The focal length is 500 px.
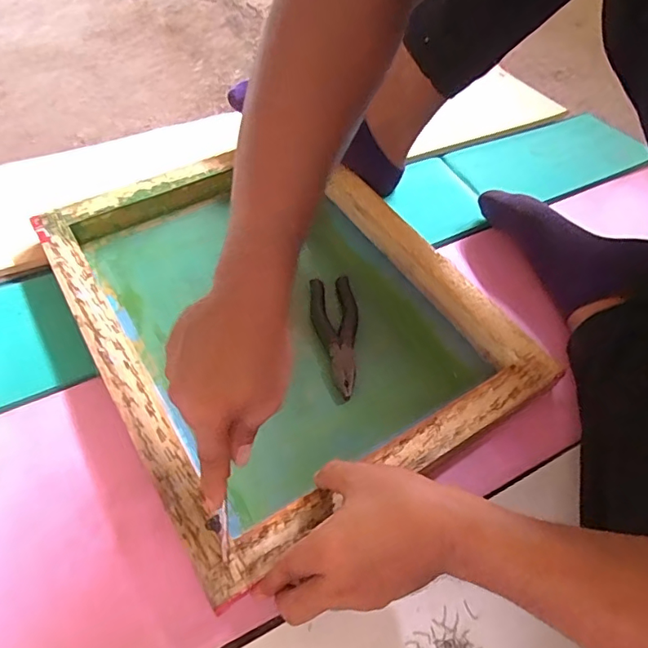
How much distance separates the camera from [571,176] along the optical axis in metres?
0.686

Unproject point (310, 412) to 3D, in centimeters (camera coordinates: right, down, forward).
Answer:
(-1.3, 8.7, 48.9)

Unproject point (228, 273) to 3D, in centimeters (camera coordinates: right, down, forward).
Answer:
(-6.7, -3.5, 35.0)

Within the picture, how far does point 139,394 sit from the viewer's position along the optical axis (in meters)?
0.452

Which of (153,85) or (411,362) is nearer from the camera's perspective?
(411,362)

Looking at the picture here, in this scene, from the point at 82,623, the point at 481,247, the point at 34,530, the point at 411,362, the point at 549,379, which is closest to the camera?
the point at 82,623

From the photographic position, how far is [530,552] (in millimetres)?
299

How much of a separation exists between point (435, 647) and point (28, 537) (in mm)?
337

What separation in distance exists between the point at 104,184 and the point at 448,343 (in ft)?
1.859

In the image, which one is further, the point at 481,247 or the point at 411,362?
the point at 481,247

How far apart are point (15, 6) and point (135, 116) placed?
44.7 cm

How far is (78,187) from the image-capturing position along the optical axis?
0.749 metres

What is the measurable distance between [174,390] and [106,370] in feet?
0.486

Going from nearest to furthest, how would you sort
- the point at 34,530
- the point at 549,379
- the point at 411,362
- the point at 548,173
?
the point at 34,530, the point at 549,379, the point at 411,362, the point at 548,173

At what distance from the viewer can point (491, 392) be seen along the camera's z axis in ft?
1.539

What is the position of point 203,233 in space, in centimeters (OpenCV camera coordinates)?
(-15.0, -11.3, 62.5)

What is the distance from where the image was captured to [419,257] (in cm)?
56.9

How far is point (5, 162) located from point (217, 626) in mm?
640

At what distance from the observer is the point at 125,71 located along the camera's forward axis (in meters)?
0.831

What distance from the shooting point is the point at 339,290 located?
56.2cm

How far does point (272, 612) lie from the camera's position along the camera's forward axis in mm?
385

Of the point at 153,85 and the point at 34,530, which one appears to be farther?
the point at 153,85
